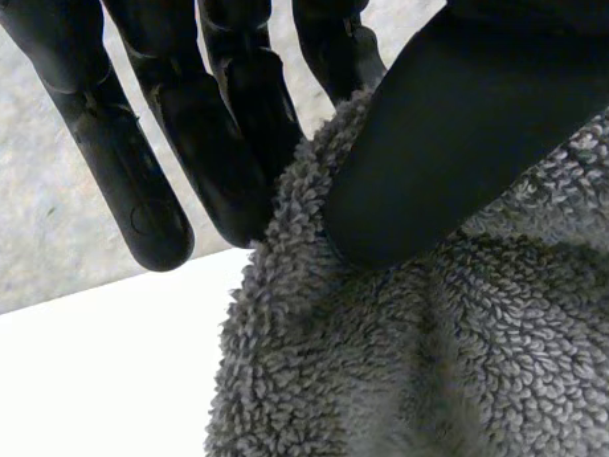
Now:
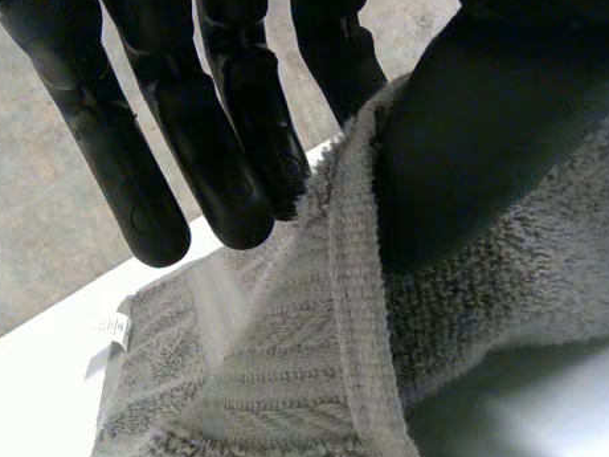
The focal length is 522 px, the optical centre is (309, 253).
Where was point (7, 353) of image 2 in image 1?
out of view
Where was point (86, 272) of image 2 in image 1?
out of view
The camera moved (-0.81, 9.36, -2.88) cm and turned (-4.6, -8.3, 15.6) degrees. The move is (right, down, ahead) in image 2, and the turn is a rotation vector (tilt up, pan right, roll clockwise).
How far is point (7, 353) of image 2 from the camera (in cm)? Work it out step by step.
In image 1: out of view, so can't triangulate
Depth ≈ 56.2 cm
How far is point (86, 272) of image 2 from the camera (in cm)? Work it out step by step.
In image 1: out of view, so can't triangulate
Depth ≈ 64.4 cm
